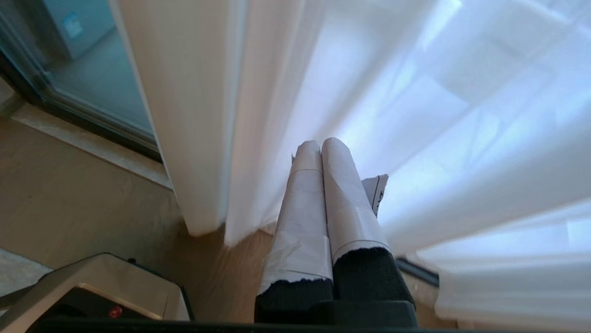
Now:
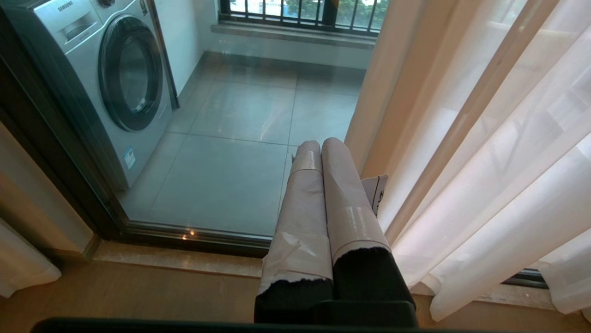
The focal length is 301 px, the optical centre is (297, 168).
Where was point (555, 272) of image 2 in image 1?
[453, 280]
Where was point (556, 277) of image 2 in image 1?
[452, 284]
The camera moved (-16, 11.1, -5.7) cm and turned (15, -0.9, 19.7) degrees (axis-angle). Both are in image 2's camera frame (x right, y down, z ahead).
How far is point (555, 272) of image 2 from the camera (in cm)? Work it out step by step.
Match in image 1: (453, 280)
Lens distortion: small
With the camera's turn undone = (453, 280) rotated by (-15, 0.9, -19.7) degrees = (525, 309)
Disparity in y = 309 − 272 = 37 px
Pixels from centre = 309 − 168 = 141 px
Depth = (focal length × move down − pixels from centre × move ahead) ÷ disparity = (301 × 11.1 − 141 × (-5.7)) ÷ 37 = (3341.1 − (-803.7)) ÷ 37 = 4144.8 ÷ 37 = 112.0 cm
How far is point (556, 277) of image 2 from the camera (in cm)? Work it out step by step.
Match in image 1: (452, 284)
Lens distortion: small
With the camera's turn undone = (452, 284) rotated by (-15, 0.9, -19.7) degrees = (526, 314)
Disparity in y = 314 − 277 = 37 px
Pixels from centre = 314 − 168 = 146 px
Depth = (focal length × move down − pixels from centre × move ahead) ÷ disparity = (301 × 11.1 − 146 × (-5.7)) ÷ 37 = (3341.1 − (-832.2)) ÷ 37 = 4173.3 ÷ 37 = 112.8 cm
